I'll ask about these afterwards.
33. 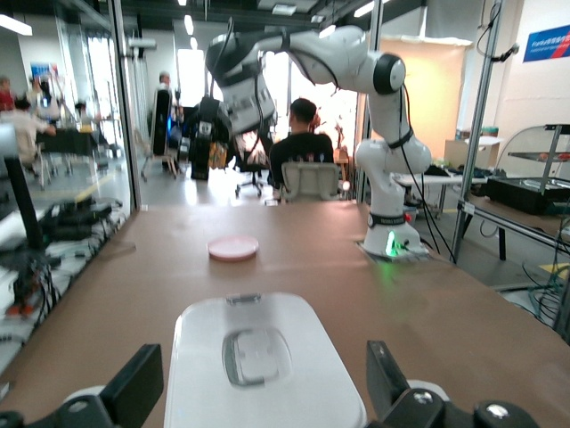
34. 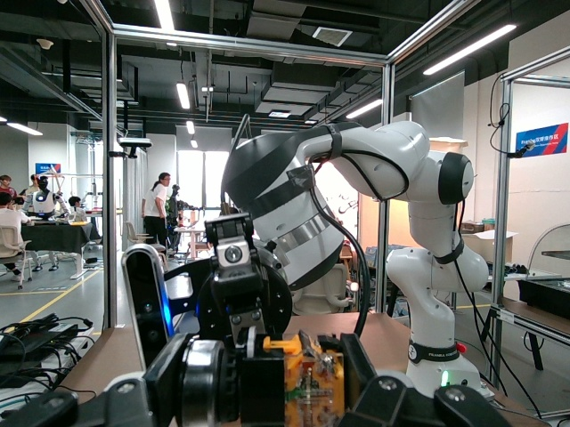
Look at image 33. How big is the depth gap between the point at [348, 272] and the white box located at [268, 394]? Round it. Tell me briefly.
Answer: About 66 centimeters further away.
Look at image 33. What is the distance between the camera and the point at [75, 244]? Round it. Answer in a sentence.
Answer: The depth is 124 centimeters.
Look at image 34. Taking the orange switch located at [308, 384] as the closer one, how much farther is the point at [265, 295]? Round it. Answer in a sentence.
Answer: I'd say 14 centimeters.
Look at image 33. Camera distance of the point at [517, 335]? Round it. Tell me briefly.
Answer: Somewhere near 81 centimeters.
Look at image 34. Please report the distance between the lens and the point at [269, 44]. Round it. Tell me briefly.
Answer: Looks like 156 centimeters.
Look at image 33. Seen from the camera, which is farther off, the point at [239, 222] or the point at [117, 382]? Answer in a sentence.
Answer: The point at [239, 222], it's more distant.
